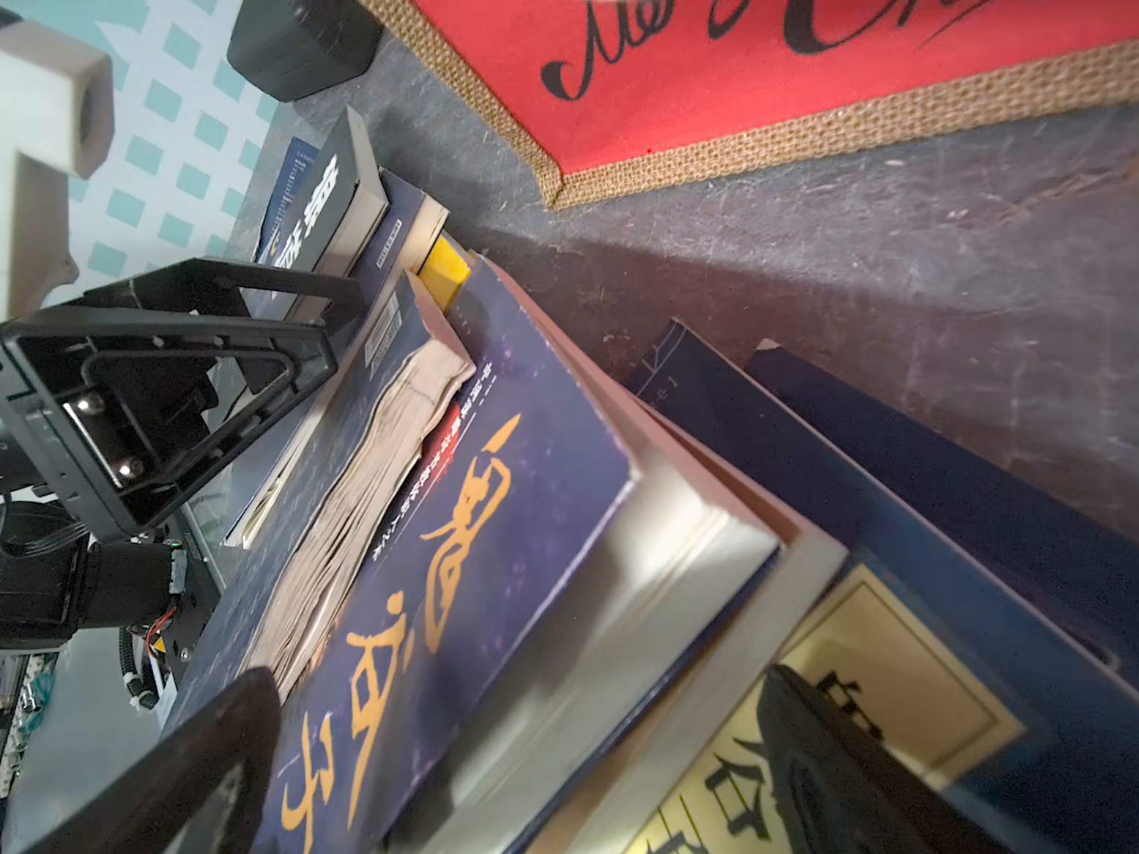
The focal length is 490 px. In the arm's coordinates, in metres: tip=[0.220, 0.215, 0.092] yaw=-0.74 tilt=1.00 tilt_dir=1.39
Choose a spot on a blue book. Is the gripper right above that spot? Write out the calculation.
Blue book: at (1097, 785)
Spot straight below the gripper: (525, 707)
Gap right in the picture ≈ 0.079 m
Gap up in the picture ≈ -0.004 m
Picture right, in the arm's axes = (cos(yaw), sin(yaw)) = (cos(-0.74), sin(-0.74)) = (0.738, -0.674)
Picture up, in the arm's axes = (-sin(yaw), cos(yaw)) = (0.674, 0.738)
Move = gap right · picture right + gap up · picture up = 0.079 · (0.738, -0.674) + (-0.004) · (0.674, 0.738) = (0.056, -0.056) m
New position = tip + move = (0.220, 0.215) + (0.056, -0.056) = (0.276, 0.159) m
Distance to move = √(0.056² + (-0.056)²) = 0.079 m
Lined up (within 0.02 m)? 0.079 ≥ 0.02, so no
